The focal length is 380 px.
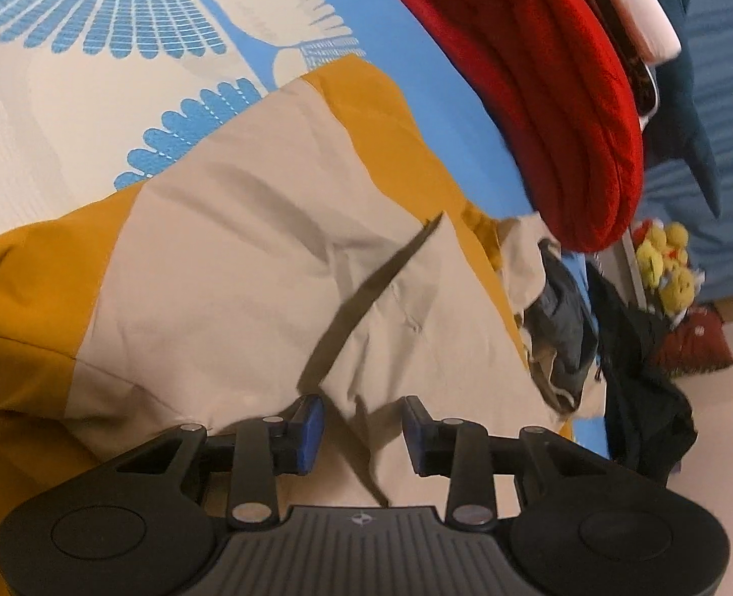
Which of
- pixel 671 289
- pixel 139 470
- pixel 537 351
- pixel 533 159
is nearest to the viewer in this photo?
pixel 139 470

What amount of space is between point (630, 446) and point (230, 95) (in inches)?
39.90

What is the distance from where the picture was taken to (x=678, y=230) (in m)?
1.032

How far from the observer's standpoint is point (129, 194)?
0.369ft

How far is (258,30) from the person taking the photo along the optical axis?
0.202 meters

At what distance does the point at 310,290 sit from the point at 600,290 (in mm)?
904

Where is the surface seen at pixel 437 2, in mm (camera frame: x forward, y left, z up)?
(429, -105, 444)

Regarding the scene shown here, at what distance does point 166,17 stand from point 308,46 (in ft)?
0.386

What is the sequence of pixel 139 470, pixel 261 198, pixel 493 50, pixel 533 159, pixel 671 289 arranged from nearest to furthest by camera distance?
pixel 139 470 → pixel 261 198 → pixel 493 50 → pixel 533 159 → pixel 671 289

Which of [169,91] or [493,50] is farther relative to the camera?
[493,50]

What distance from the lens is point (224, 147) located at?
0.142m

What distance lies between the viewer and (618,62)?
0.395 m

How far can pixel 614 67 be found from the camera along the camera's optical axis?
38.3cm

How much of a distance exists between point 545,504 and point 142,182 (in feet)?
0.512

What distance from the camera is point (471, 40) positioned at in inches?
17.83

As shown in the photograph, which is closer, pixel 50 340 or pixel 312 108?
pixel 50 340

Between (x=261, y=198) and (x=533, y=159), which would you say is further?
(x=533, y=159)

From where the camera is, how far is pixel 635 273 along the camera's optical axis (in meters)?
1.015

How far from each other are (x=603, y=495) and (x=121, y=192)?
0.167m

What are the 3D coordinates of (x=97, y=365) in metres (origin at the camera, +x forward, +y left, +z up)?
(0.087, 0.077, -0.018)

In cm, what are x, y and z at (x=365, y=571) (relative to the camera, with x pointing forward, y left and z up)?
(4.5, 0.0, -4.0)

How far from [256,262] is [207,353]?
41 millimetres

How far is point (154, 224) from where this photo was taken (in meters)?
0.113
